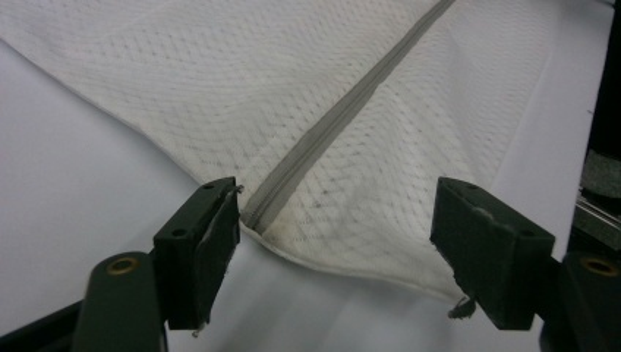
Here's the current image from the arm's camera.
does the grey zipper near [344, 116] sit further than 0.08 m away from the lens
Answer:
Yes.
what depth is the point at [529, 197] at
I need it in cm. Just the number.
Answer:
16.9
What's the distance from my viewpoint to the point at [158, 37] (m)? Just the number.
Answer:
0.194
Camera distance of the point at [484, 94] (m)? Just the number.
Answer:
0.208
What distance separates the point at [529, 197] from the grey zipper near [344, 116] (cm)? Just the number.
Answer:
10.8
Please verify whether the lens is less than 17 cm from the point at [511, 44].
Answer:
No.
